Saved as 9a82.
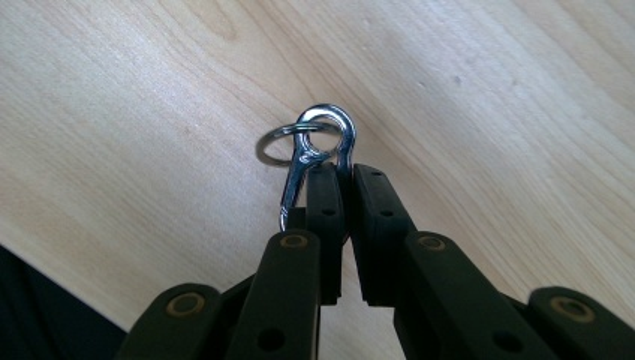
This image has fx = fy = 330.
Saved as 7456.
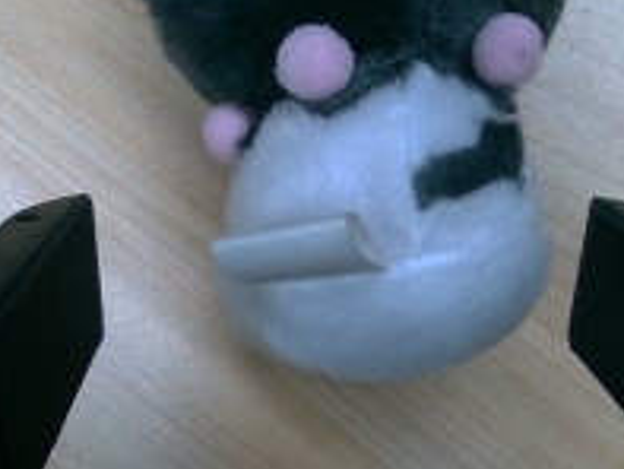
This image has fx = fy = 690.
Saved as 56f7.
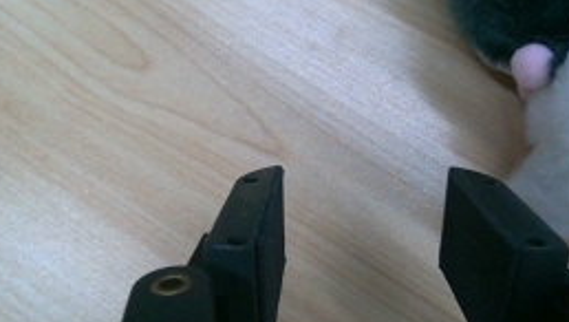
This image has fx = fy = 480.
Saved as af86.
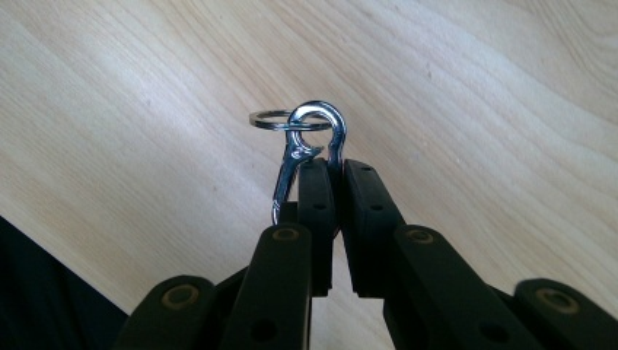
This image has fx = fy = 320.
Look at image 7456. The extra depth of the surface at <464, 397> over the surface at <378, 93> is 0.053 m.
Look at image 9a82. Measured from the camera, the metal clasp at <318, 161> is 0.113 m away.
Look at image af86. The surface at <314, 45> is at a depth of 0.156 m.
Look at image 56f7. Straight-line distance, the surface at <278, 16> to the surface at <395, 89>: 0.042 m.
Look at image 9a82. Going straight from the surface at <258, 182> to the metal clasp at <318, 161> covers 0.033 m.
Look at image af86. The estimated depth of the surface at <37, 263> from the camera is 0.194 m.
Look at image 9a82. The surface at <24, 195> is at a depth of 0.134 m.
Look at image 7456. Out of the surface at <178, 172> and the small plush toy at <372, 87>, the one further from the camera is the surface at <178, 172>.
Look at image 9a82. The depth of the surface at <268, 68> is 0.124 m.
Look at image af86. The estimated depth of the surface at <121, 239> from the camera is 0.177 m.
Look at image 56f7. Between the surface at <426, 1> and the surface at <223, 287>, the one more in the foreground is the surface at <223, 287>.
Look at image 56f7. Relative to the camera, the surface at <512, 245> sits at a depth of 0.067 m.
